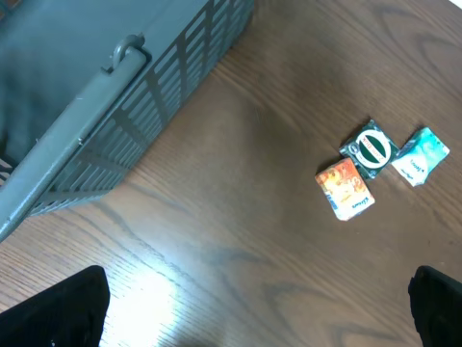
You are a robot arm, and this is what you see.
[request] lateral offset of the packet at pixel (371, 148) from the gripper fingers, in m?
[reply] It comes to 0.164 m to the right.
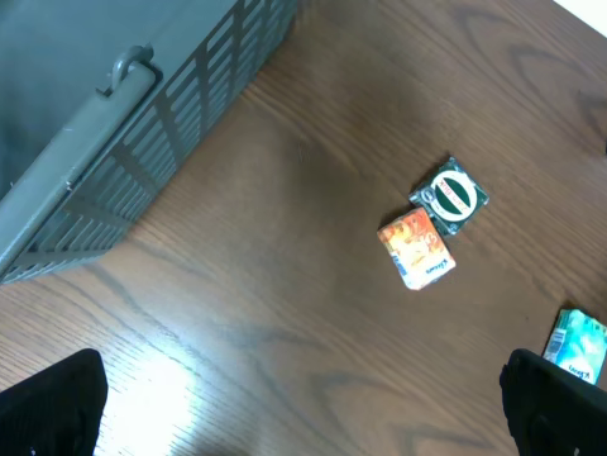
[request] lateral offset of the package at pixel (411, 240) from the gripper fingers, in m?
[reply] It comes to 0.116 m to the right.
